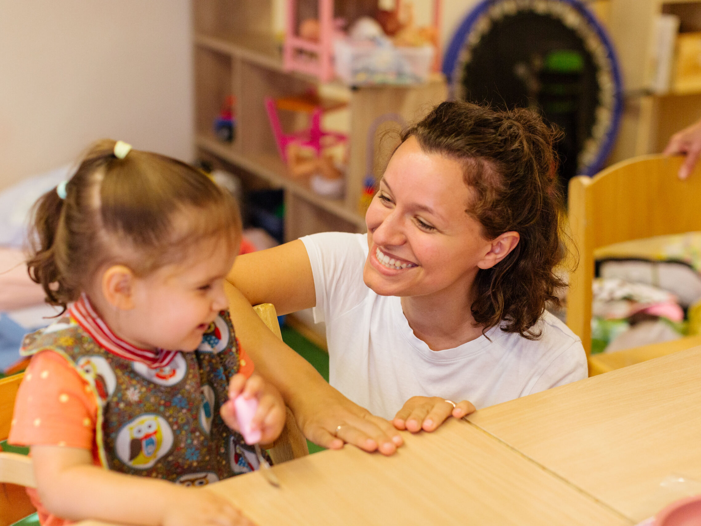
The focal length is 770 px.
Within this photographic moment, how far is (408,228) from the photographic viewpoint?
1103 millimetres

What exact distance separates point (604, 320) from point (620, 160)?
1.48 m

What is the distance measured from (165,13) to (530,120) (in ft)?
7.69

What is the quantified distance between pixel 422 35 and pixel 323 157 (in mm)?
538

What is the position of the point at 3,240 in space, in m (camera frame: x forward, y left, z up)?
(2.50, 1.13, 0.07)

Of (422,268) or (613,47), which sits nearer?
(422,268)

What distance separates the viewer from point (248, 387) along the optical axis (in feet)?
2.43

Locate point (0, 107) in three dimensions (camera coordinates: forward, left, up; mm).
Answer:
(2879, 1314, 583)

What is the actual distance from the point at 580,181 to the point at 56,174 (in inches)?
78.7

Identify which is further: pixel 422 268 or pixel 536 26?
pixel 536 26

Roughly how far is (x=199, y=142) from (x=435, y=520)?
2.84 m

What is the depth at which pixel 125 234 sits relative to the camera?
0.73 meters

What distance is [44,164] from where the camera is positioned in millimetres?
3034

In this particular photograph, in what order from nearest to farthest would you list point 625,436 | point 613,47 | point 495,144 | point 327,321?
point 625,436 → point 495,144 → point 327,321 → point 613,47

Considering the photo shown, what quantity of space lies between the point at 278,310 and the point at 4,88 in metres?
2.12

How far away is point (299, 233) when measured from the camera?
285 centimetres

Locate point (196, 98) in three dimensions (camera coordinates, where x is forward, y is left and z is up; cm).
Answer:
(330, 66, 71)

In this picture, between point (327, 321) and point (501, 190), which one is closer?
point (501, 190)

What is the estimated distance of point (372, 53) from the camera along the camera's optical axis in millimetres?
2275

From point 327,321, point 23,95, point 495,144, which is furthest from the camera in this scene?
point 23,95

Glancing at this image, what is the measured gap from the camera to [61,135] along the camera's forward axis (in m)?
3.04

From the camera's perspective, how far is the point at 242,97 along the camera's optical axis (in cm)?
302

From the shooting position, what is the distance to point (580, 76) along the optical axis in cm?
346
